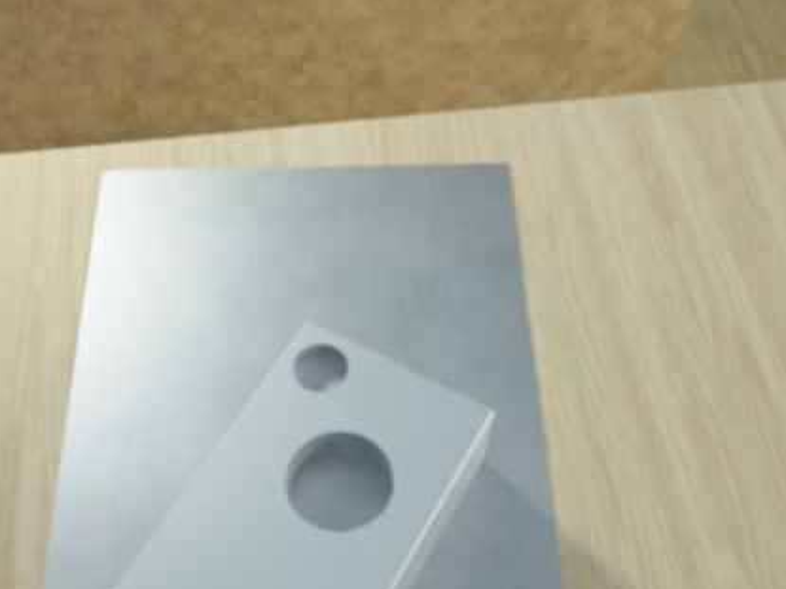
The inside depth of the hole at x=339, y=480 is 2 centimeters.
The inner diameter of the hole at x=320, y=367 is 2 centimeters.
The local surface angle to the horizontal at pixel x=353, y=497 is 0 degrees.
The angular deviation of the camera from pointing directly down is 35 degrees.
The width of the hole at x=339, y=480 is 4 centimeters.
